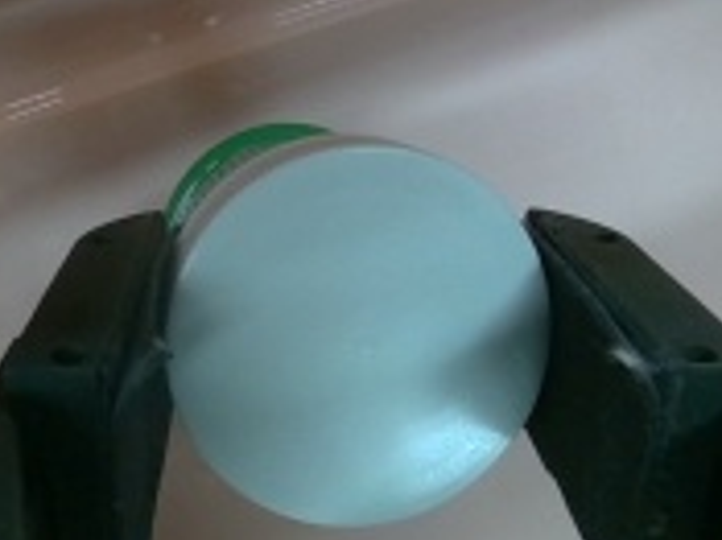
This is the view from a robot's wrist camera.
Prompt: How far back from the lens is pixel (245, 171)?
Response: 9.0 cm

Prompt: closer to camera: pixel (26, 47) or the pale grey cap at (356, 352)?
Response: the pale grey cap at (356, 352)

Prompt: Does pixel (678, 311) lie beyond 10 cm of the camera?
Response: nope

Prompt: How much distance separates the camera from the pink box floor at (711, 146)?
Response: 19.3 cm

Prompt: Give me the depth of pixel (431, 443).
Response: 9.4 cm

